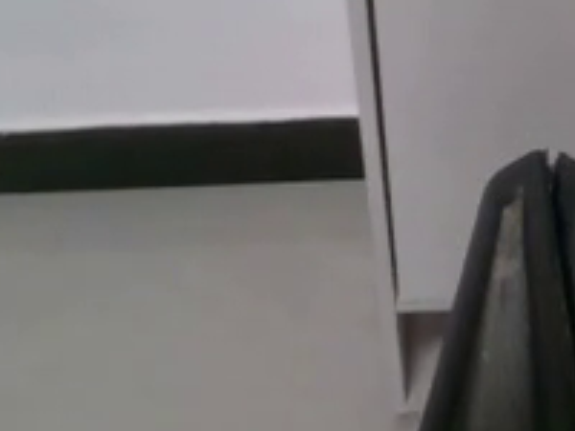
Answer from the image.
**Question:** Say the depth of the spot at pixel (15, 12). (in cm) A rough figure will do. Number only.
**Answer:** 66

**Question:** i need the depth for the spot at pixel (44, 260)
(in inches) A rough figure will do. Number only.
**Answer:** 28

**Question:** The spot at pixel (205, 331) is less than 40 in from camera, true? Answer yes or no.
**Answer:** Yes.

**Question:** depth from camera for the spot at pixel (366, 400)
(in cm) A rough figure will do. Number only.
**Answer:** 61

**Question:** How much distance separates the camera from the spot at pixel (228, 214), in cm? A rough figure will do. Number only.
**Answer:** 71

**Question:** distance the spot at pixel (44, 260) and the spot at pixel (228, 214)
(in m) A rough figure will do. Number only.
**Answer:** 0.13

